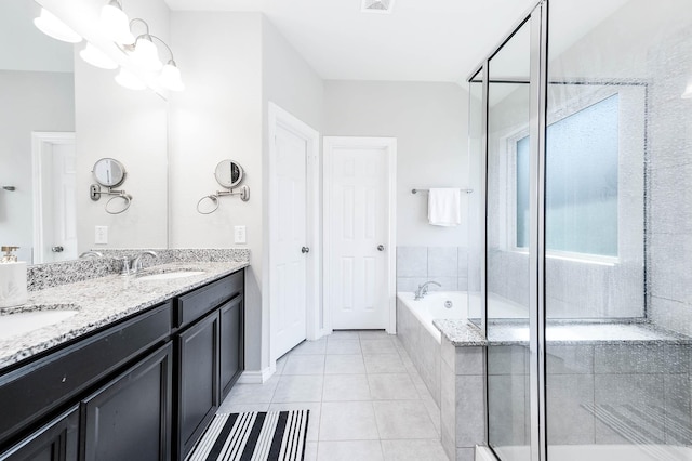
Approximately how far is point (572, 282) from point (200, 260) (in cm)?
209

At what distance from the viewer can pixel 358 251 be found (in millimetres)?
3014

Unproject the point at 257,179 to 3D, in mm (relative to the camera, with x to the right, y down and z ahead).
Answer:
(-630, -367, 2047)

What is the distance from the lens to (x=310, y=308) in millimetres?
2770

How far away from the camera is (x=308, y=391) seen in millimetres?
1916

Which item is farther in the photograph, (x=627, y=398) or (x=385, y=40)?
(x=385, y=40)

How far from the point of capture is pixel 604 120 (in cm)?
84

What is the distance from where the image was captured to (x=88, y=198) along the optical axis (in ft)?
4.81

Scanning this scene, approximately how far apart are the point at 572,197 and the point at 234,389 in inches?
85.3

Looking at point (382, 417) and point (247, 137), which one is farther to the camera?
point (247, 137)

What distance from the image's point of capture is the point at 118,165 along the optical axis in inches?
65.1

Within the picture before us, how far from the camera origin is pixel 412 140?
3.02 metres

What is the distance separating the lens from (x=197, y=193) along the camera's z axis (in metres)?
2.05

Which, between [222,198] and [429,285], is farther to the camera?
[429,285]

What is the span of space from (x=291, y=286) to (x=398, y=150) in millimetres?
1747

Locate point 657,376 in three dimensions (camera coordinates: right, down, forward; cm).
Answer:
(85, 40, 78)

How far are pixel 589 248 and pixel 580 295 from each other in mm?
156

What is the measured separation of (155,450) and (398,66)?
3.16 m

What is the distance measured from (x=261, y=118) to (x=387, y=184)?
1.45m

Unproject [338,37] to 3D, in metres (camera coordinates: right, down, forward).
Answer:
(-0.06, -1.57, 2.32)

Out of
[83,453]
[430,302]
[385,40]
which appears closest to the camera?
[83,453]

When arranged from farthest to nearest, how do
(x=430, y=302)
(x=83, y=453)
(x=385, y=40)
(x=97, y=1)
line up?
(x=430, y=302)
(x=385, y=40)
(x=97, y=1)
(x=83, y=453)

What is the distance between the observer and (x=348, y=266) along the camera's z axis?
3012 millimetres
